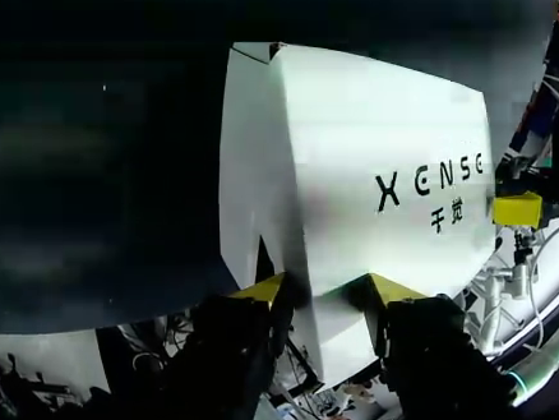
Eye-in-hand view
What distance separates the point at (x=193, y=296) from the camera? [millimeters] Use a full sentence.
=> The point at (x=193, y=296) sits 211 mm from the camera.
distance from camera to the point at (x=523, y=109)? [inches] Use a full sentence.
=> The point at (x=523, y=109) appears at a camera distance of 15.7 in.
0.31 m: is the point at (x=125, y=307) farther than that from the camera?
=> Nope
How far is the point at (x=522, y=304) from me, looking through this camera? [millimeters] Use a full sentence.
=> The point at (x=522, y=304) is at a depth of 2827 mm.
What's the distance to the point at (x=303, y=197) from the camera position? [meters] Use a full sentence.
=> The z-distance from the camera to the point at (x=303, y=197) is 0.098 m.
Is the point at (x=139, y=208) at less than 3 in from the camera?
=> Nope
